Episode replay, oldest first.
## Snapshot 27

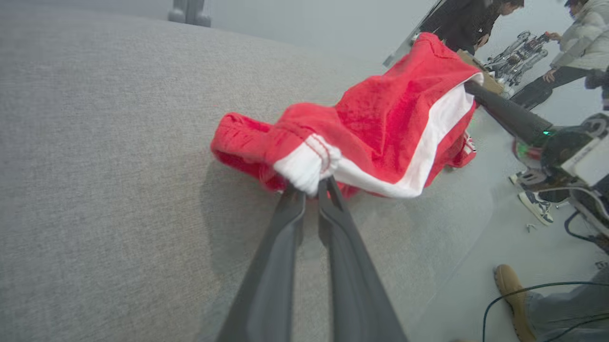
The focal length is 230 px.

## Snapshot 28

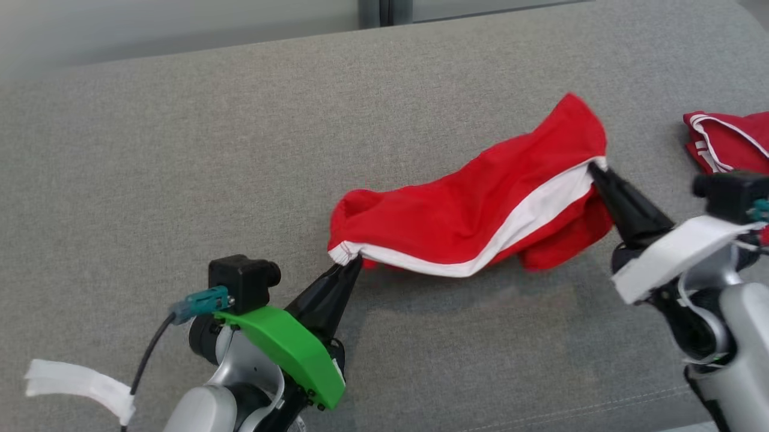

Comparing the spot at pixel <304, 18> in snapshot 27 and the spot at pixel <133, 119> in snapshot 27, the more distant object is the spot at pixel <304, 18> in snapshot 27.
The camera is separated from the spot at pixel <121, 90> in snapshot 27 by 0.21 m.
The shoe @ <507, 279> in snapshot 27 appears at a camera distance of 0.80 m.
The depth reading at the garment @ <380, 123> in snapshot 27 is 0.21 m.
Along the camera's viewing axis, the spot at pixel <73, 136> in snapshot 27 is 0.17 m out.
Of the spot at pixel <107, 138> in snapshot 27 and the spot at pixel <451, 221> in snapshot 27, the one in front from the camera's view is the spot at pixel <107, 138> in snapshot 27.
